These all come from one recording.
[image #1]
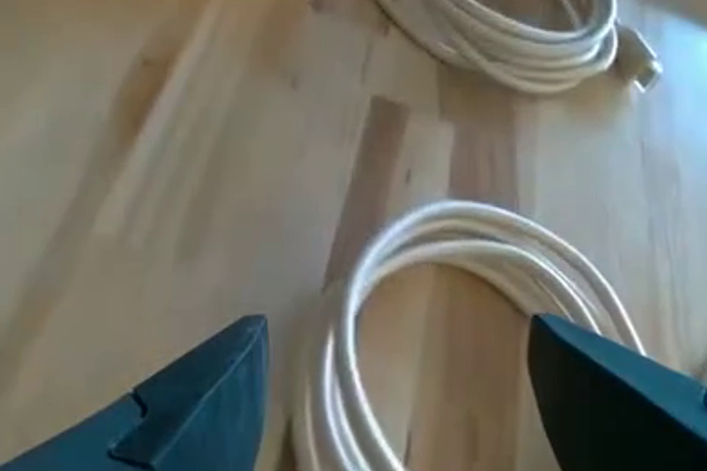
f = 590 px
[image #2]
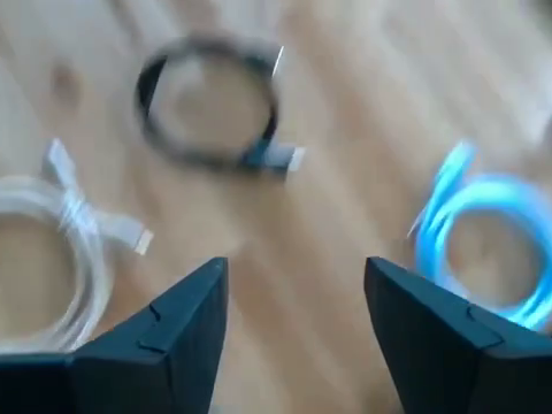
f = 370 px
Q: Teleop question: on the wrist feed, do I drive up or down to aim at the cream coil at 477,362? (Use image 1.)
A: down
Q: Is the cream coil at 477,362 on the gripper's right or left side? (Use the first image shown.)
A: right
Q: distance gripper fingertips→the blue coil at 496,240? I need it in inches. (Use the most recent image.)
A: ~11.9 inches
